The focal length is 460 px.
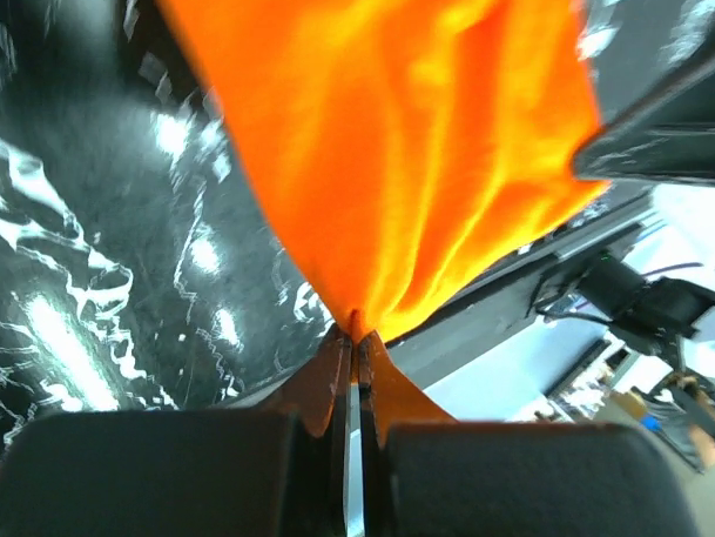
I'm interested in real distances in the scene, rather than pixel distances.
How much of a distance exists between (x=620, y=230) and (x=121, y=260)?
561 millimetres

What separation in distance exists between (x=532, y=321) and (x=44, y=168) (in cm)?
55.1

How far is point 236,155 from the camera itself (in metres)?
0.204

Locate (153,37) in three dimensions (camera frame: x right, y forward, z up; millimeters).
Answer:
(-70, 157, 80)

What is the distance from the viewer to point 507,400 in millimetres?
799

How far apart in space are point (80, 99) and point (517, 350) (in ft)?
1.984

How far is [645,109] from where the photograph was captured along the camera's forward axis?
194mm

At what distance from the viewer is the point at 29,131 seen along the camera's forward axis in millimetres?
154

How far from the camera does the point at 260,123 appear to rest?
0.161 m

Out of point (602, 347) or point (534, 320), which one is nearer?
point (534, 320)

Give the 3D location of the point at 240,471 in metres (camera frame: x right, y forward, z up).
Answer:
(-0.010, 0.040, -0.018)

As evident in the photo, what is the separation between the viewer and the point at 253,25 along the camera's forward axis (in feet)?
0.495

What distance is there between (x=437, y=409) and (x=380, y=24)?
5.78 inches

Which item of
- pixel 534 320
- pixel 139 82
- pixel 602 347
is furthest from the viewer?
pixel 602 347

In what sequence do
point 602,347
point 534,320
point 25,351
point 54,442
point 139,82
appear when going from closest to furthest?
point 54,442
point 139,82
point 25,351
point 534,320
point 602,347

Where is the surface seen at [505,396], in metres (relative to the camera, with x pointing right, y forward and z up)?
(0.252, 0.774, -0.218)

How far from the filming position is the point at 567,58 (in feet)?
0.672

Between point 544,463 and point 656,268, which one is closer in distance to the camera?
point 544,463

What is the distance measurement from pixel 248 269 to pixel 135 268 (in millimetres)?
59

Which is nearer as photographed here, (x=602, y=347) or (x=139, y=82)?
(x=139, y=82)

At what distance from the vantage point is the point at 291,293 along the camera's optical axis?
28.7 cm

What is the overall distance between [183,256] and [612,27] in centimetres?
30.6

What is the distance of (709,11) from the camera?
35.8 centimetres
